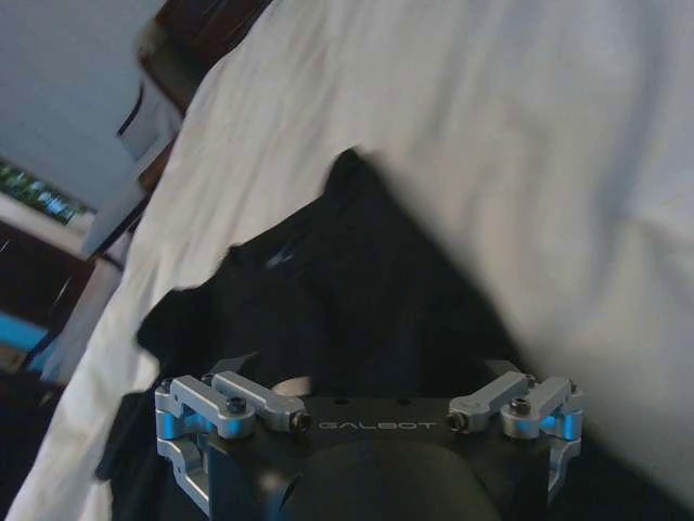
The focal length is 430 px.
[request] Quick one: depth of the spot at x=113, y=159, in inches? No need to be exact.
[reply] Approximately 148 in.
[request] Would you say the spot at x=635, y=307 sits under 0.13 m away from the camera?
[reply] No.
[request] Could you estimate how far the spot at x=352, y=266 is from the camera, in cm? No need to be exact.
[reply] Approximately 32 cm.
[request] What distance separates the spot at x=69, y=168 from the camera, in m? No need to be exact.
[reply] Approximately 3.79 m.
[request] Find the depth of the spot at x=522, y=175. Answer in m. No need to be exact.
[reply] Approximately 0.27 m.
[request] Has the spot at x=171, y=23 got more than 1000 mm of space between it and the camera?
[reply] Yes.
